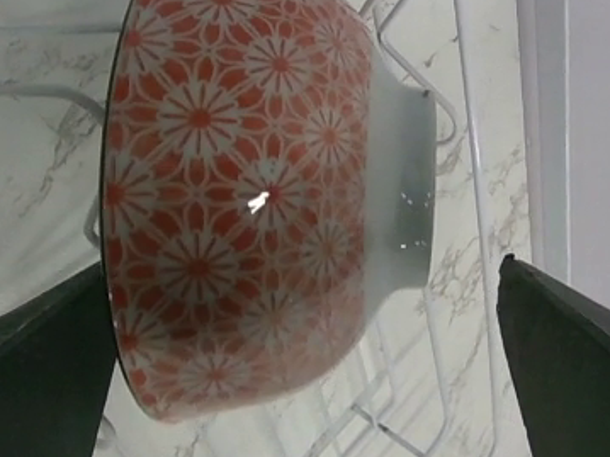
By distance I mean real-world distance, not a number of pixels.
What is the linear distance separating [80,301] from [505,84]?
347 mm

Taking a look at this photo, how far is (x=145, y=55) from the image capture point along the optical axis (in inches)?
4.62

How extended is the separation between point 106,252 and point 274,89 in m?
0.041

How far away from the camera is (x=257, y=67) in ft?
0.395

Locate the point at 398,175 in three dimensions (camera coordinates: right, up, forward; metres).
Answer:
(0.019, 0.011, 0.135)

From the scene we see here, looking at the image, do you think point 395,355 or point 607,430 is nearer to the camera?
point 607,430

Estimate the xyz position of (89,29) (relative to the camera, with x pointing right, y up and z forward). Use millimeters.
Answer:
(-69, 64, 209)

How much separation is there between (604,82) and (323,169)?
1.077 ft

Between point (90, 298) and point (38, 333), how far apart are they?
0.96 inches

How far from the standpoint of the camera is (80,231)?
23.5 centimetres

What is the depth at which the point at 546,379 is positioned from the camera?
11.9cm

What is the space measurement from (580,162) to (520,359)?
34.1 cm

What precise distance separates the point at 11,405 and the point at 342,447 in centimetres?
33.4

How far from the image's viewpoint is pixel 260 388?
0.133 m

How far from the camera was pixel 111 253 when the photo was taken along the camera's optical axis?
114mm

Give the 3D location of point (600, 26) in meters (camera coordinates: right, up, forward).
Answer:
(0.169, 0.115, 0.368)

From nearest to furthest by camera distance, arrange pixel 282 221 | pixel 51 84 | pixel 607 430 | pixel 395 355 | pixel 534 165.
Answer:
pixel 607 430 < pixel 282 221 < pixel 51 84 < pixel 395 355 < pixel 534 165

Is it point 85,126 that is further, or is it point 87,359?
point 85,126

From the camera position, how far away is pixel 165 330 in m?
0.118

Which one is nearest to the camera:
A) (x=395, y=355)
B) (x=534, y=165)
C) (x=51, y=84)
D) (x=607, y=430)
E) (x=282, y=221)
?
(x=607, y=430)

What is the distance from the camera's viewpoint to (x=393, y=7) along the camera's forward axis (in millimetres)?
314

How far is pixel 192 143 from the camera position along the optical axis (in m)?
0.114

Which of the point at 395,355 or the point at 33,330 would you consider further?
the point at 395,355
